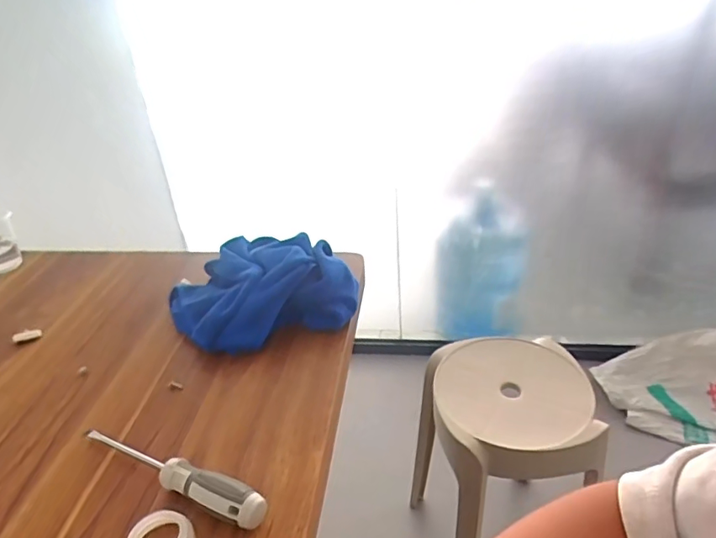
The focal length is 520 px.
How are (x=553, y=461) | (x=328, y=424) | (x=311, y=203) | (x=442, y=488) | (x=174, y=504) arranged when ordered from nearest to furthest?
1. (x=174, y=504)
2. (x=328, y=424)
3. (x=553, y=461)
4. (x=442, y=488)
5. (x=311, y=203)

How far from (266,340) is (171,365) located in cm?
9.8

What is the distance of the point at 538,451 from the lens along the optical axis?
734 millimetres

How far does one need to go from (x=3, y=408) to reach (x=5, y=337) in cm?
13.3

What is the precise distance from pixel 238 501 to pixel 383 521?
0.906 m

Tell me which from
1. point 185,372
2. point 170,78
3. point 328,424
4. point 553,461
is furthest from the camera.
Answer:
point 170,78

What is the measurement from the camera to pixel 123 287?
0.662 m

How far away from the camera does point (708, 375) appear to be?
133.3cm

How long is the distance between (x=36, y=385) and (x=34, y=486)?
0.423 feet

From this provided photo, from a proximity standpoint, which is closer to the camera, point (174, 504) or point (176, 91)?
point (174, 504)

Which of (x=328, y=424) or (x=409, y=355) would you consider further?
(x=409, y=355)

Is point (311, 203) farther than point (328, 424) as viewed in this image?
Yes

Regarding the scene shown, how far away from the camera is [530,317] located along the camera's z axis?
1488 millimetres

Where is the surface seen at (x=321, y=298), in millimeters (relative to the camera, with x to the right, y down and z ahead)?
(-38, 31, 543)

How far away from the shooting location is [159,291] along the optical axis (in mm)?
653

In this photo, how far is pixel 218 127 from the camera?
1.356 metres

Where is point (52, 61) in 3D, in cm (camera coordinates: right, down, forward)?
(-76.2, -51.7, 129.5)

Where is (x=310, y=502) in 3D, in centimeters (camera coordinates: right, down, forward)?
(-3.5, 17.2, 38.4)

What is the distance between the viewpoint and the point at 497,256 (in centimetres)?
138.2

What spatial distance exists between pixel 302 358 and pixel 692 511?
338 millimetres

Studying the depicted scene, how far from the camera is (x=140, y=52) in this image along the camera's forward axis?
129.4 cm

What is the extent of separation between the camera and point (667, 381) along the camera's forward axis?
1348 mm

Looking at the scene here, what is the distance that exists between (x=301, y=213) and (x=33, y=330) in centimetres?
109.6
